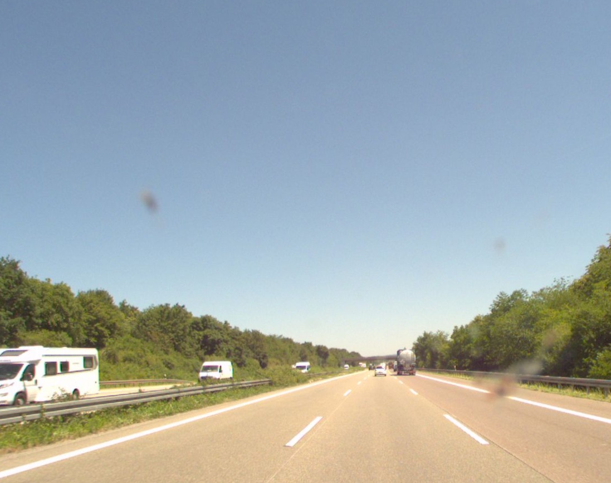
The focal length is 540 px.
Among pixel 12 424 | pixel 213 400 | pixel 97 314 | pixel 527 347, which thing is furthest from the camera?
pixel 97 314

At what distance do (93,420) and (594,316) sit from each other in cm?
3288

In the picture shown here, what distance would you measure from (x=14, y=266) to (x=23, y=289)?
3072mm

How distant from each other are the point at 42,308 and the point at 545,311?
2027 inches

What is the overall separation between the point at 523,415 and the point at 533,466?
25.6ft

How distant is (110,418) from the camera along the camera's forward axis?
50.9 feet

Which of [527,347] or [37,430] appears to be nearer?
[37,430]

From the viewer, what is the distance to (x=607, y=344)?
31.5 m

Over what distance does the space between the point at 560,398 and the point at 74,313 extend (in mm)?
56369

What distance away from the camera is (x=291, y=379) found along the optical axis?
43424mm

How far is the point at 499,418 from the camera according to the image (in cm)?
1378

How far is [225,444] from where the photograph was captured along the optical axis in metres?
10.6

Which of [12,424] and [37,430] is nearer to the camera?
[37,430]

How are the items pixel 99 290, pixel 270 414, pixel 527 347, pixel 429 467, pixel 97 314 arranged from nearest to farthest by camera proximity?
pixel 429 467 → pixel 270 414 → pixel 527 347 → pixel 97 314 → pixel 99 290

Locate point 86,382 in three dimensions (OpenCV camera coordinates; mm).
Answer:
(-11438, 7469, 29225)

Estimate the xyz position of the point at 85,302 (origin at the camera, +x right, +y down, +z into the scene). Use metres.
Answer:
(-27.88, 8.26, 73.38)

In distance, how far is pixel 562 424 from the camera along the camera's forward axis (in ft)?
39.1

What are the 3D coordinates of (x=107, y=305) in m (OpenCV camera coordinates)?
(-27.75, 9.41, 80.67)

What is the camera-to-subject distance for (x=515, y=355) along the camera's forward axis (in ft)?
188

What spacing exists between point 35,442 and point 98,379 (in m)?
20.1

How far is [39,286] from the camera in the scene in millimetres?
68280

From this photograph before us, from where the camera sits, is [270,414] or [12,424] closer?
[12,424]

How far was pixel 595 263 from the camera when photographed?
161 feet
